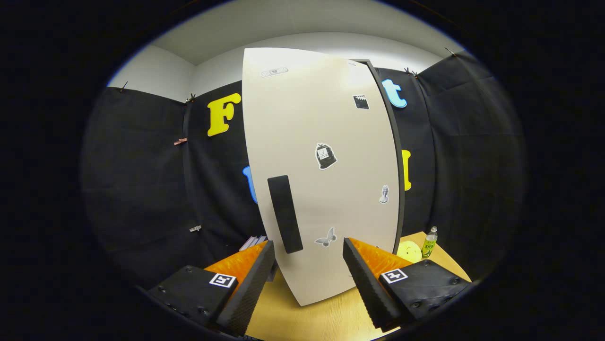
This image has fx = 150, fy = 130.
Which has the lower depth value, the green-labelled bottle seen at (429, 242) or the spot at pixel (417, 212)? The green-labelled bottle seen at (429, 242).
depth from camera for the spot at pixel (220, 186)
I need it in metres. Approx. 0.837m.
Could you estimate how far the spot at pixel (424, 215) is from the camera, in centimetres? Approx. 86.9cm.
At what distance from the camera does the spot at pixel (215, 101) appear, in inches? Approx. 29.9in.
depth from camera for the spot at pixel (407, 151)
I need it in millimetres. Approx. 814mm.
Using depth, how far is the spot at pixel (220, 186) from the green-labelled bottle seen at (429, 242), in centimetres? Approx. 114.5cm.
